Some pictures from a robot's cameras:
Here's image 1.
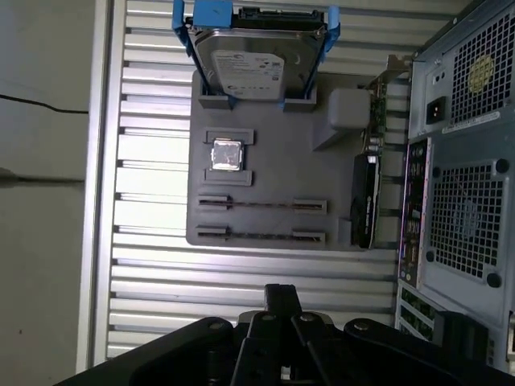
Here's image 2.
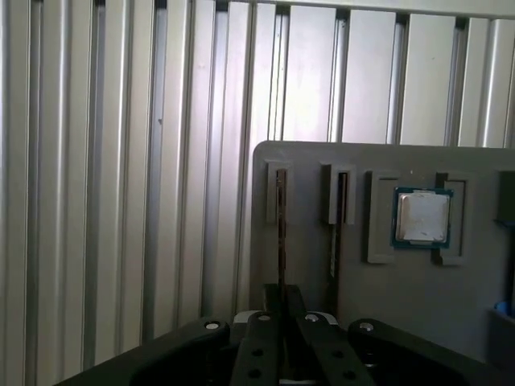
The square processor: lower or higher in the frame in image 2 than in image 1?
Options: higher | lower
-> lower
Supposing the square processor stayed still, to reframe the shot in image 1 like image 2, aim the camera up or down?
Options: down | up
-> up
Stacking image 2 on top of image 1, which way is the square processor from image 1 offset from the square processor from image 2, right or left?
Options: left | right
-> left
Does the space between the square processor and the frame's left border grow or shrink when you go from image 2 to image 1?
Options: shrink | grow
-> shrink
